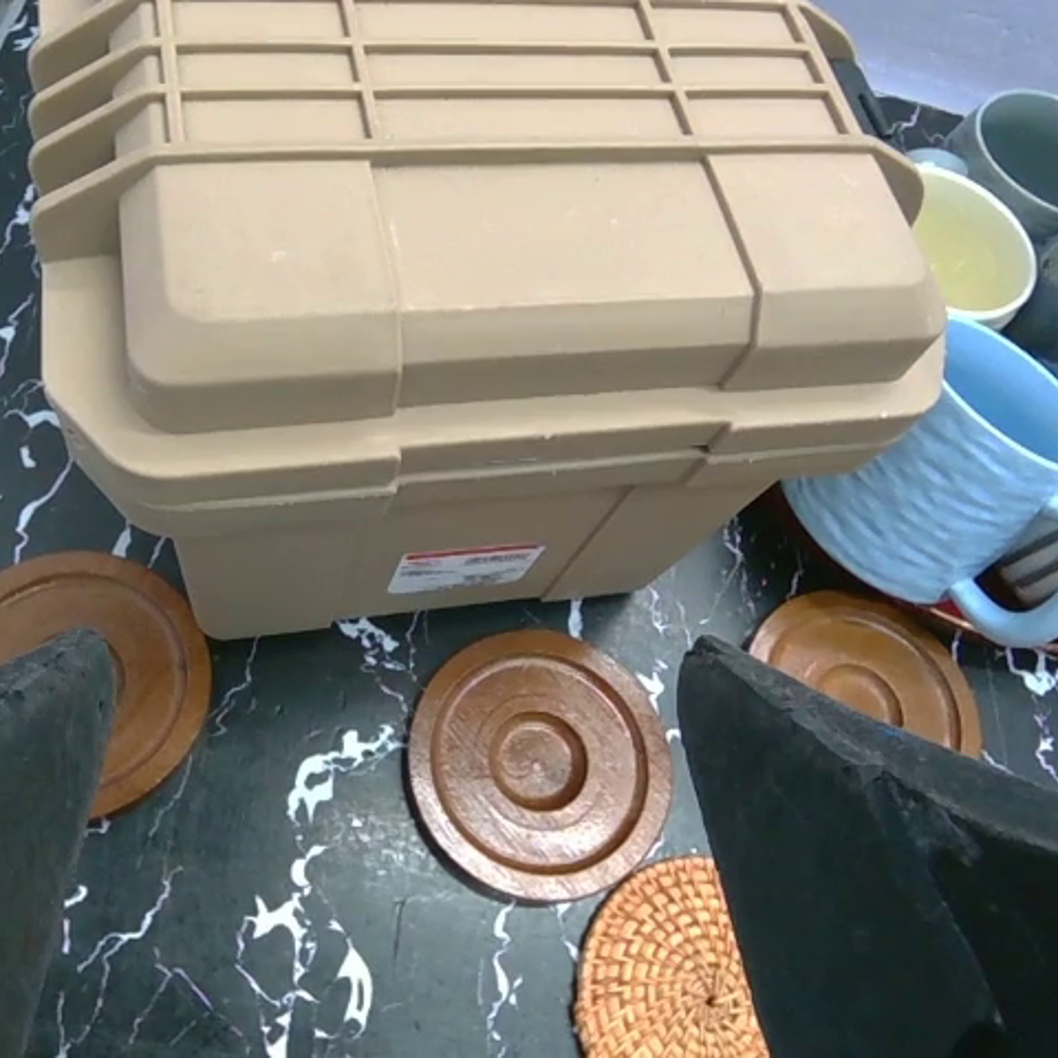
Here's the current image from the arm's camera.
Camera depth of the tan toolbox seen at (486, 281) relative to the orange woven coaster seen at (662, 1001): closer.
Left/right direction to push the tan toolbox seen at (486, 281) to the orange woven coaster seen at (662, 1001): right.
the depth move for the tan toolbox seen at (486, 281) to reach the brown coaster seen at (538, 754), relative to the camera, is farther
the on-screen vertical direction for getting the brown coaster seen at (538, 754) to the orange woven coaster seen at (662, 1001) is down
